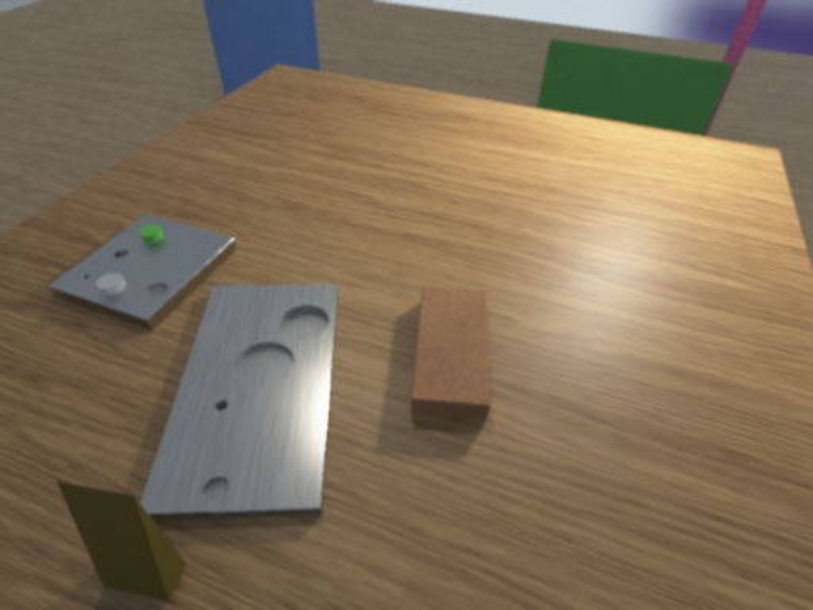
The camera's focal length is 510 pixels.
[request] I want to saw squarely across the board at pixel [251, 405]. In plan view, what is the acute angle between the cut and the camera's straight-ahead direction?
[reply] 87 degrees
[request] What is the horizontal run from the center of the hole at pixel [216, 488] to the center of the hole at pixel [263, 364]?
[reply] 105 millimetres
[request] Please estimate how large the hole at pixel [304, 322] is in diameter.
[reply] 43 millimetres
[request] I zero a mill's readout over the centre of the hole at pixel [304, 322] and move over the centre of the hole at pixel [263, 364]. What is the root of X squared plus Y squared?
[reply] 54 millimetres
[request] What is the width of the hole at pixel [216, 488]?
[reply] 16 millimetres
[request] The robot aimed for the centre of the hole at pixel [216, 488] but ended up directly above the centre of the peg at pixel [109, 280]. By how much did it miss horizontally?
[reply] 237 millimetres
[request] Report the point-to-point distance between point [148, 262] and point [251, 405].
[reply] 208 millimetres
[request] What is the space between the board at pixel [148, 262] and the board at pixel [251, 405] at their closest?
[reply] 22 millimetres
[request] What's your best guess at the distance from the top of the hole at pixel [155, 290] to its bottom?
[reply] 5 millimetres
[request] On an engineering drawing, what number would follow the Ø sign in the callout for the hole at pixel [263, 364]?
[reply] 48 millimetres
